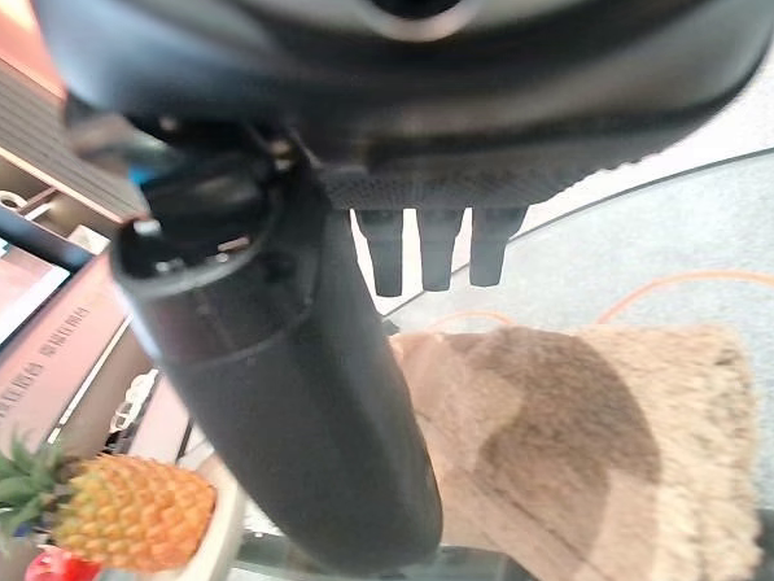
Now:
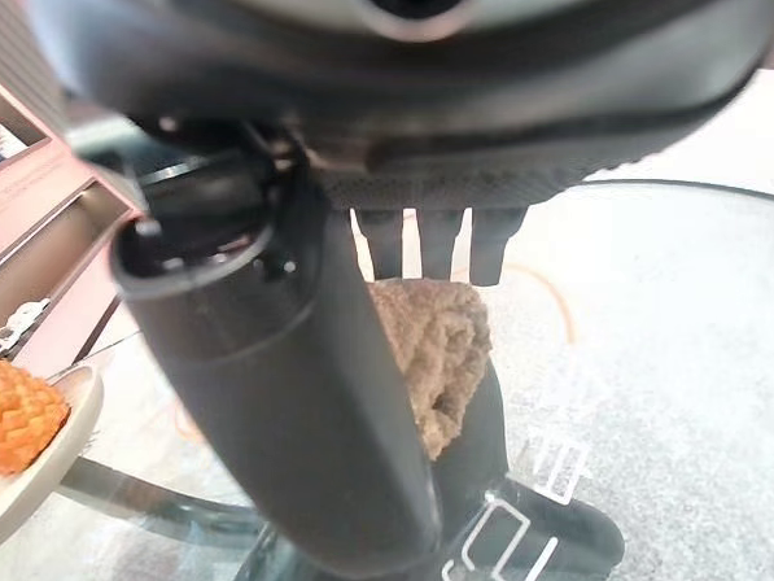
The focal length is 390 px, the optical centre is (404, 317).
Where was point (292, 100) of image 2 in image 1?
on the gripper
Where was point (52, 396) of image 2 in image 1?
[199, 483]
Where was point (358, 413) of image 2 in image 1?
on the gripper
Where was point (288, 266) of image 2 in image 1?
moved
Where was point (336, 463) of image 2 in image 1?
moved
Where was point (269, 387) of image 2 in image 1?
on the gripper
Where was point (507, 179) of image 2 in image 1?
on the gripper
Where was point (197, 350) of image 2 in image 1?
on the gripper
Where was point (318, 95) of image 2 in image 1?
on the gripper
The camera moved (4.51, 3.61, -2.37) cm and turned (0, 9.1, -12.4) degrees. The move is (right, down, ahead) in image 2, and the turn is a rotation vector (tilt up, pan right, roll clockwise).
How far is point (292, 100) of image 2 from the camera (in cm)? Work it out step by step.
In image 1: it moves with the camera, so can't triangulate
Estimated depth ≈ 4.7 cm
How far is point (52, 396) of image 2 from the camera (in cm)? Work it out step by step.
In image 1: (199, 483)
Lens distortion: small
Without the rotation = (199, 483) rotated by (0, -9.1, 12.4) degrees = (76, 441)
Shift in y = 441 - 396 = 45 px
Pixels from centre = 441 - 317 = 124 px
Depth = (focal length · move down - pixels from centre · move ahead) / shift = (390 · 3.61 - 124 · (-2.37)) / 45 = (1407.9 - (-293.88)) / 45 = 1701.78 / 45 = 37.8 cm
